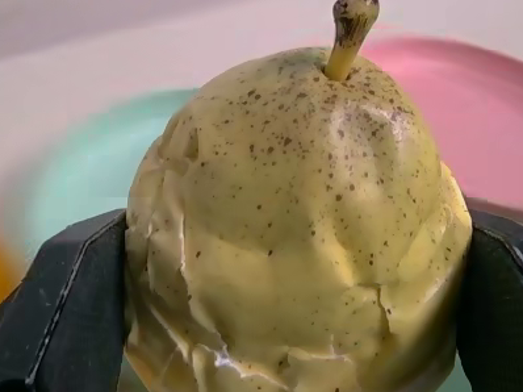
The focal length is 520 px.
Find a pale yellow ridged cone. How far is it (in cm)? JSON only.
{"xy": [295, 242], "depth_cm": 7.3}
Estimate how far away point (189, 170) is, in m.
0.081
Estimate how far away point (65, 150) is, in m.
0.257
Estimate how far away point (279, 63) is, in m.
0.085
